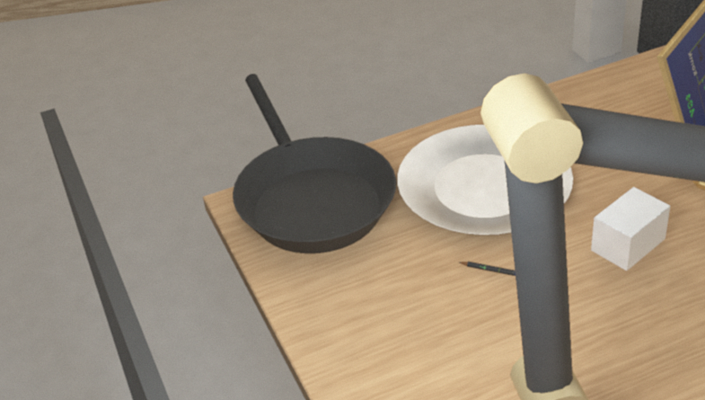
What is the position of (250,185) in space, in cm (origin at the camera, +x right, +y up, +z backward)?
(-15.3, 2.2, -159.2)

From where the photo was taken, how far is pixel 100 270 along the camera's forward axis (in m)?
1.19

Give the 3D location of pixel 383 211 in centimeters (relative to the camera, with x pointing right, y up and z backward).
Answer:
(4.3, -1.6, -149.4)

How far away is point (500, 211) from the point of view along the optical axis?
5.043ft

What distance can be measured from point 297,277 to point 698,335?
0.53 metres

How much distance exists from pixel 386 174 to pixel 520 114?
2.409 ft

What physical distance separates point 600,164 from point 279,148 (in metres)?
0.81

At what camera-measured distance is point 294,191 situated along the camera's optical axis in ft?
5.27

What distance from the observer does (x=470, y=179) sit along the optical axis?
1.60 metres

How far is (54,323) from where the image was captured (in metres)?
2.71

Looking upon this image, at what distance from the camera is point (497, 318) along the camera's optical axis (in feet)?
4.54

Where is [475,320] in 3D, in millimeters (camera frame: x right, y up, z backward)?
(160, -157, -1383)

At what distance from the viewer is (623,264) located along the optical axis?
4.690 ft

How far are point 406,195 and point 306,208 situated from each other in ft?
0.49

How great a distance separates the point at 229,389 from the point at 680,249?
133.0 cm

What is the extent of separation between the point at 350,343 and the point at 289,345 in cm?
7.9

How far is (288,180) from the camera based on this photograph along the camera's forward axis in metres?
1.63

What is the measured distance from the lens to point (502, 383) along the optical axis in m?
1.30
